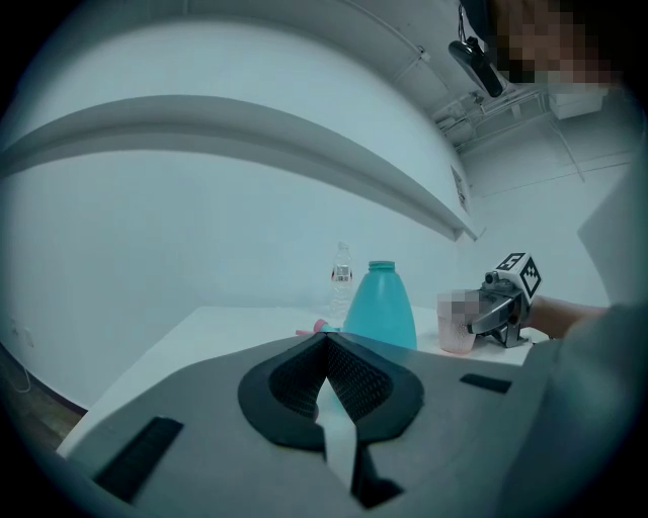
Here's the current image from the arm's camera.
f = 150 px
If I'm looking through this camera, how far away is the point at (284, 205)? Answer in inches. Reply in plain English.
The distance between the lens and the point at (284, 205) is 23.7 in.
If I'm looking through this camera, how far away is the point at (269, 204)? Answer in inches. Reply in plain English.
The distance between the lens and the point at (269, 204) is 22.7 in.
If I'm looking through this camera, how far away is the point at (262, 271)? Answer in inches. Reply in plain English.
The distance between the lens and the point at (262, 271) is 21.7 in.
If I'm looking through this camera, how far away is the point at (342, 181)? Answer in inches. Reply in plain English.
The distance between the lens and the point at (342, 181) is 29.5 in.
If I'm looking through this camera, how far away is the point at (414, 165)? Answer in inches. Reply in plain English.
The distance between the lens and the point at (414, 165) is 34.0 in.
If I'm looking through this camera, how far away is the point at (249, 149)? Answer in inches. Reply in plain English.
The distance between the lens and the point at (249, 149) is 21.3 in.
